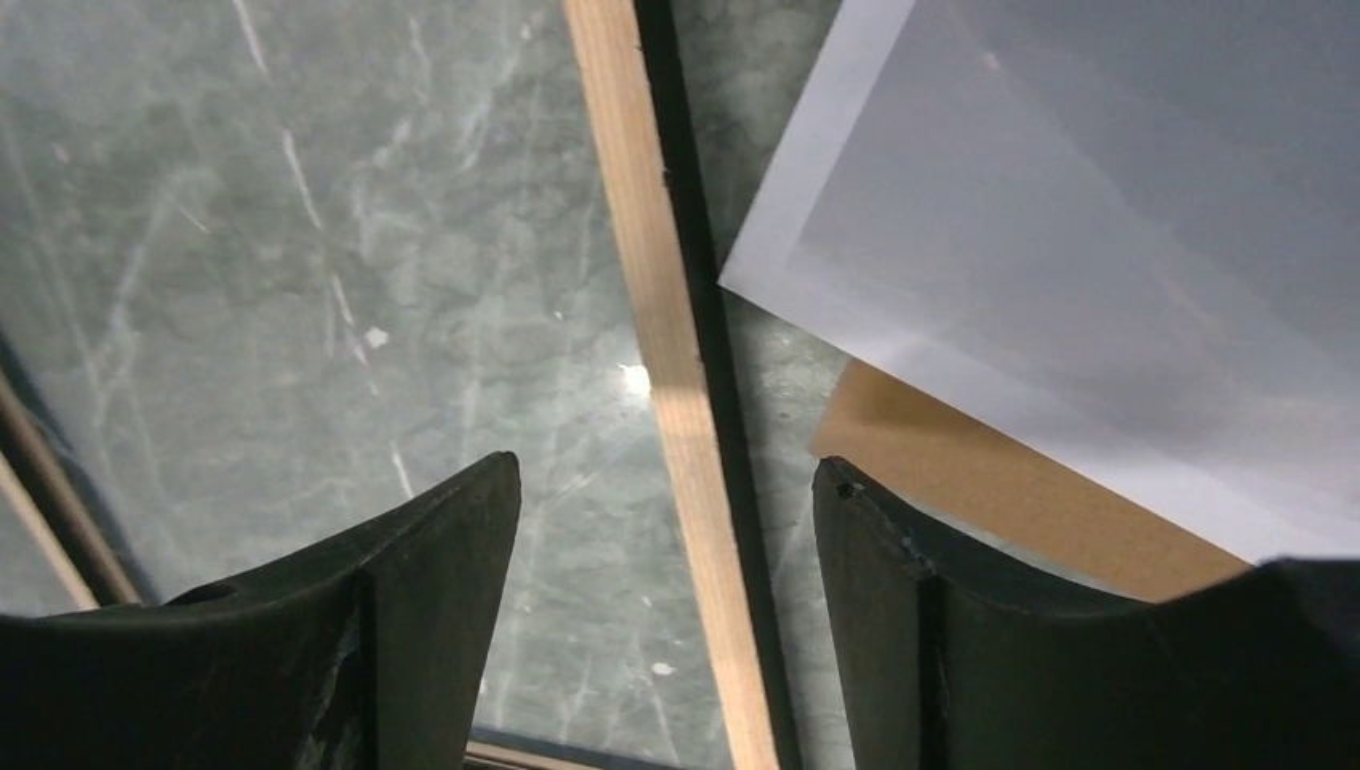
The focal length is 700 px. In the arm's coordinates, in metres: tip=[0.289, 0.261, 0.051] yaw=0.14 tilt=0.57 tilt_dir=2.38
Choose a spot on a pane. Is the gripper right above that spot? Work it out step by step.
Pane: at (313, 300)
Going straight down, the gripper lands at: (701, 426)
Offset right in the picture ~ -0.136 m
Offset up in the picture ~ 0.012 m
Picture right, in the arm's axes = (cos(yaw), sin(yaw)) = (cos(0.14), sin(0.14)) = (0.990, 0.140)
Picture up, in the arm's axes = (-sin(yaw), cos(yaw)) = (-0.140, 0.990)
Move = offset right * picture right + offset up * picture up = -0.136 * (0.990, 0.140) + 0.012 * (-0.140, 0.990) = (-0.136, -0.007) m
Target = tip + move = (0.289, 0.261) + (-0.136, -0.007) = (0.153, 0.254) m
Length of the move = sqrt((-0.136)**2 + (-0.007)**2) = 0.136 m
Lined up (within 0.02 m)? 0.136 >= 0.02, so no
